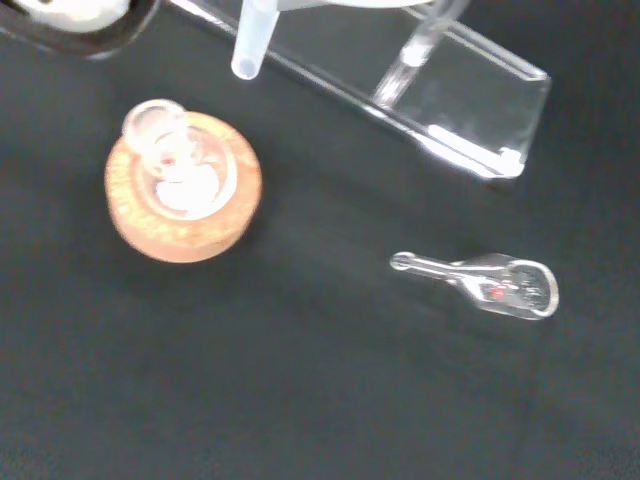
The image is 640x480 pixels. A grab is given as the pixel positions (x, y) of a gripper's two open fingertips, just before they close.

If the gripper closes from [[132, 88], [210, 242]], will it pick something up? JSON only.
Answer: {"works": true}

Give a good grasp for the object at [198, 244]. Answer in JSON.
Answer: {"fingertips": [[123, 89], [245, 229]]}

